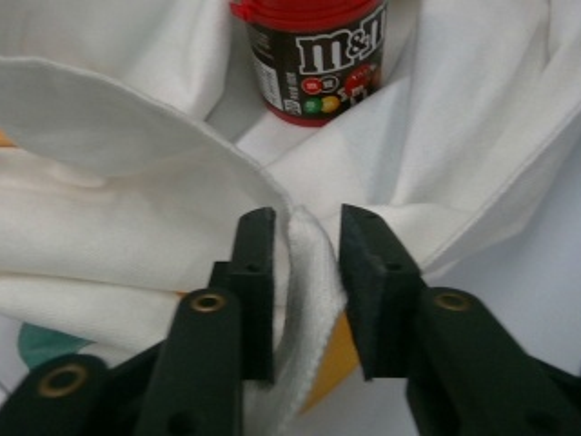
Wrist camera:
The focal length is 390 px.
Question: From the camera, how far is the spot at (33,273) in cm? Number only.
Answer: 12.4

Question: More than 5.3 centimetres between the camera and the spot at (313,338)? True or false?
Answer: True

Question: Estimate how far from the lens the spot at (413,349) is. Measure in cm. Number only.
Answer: 7.6

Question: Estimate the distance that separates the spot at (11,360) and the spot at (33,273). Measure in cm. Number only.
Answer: 6.4

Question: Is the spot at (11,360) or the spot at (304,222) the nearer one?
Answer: spot at (304,222)

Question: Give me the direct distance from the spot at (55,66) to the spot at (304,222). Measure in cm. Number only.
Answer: 6.5

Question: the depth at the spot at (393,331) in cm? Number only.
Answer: 7.7

